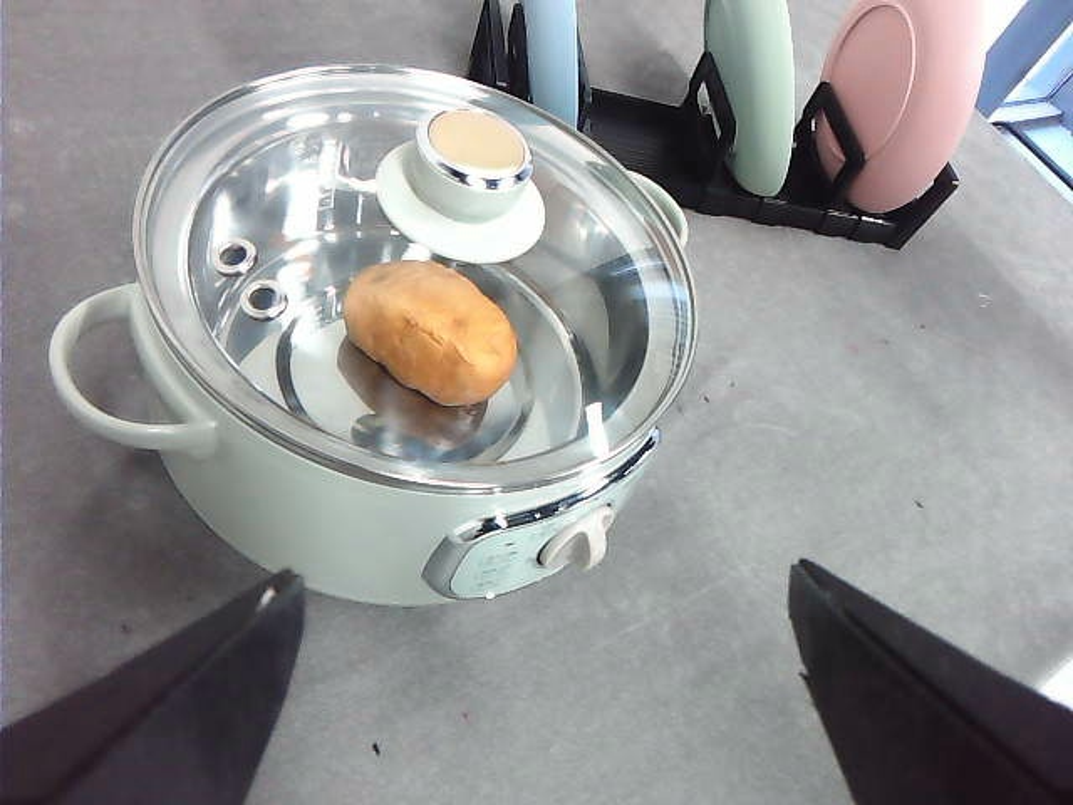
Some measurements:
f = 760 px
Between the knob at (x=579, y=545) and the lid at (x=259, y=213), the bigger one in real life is the lid.
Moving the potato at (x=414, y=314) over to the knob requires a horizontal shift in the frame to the right.
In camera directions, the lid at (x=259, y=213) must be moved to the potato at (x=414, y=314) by 76 mm right, 49 mm down and 5 mm back.
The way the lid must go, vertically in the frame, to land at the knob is down.
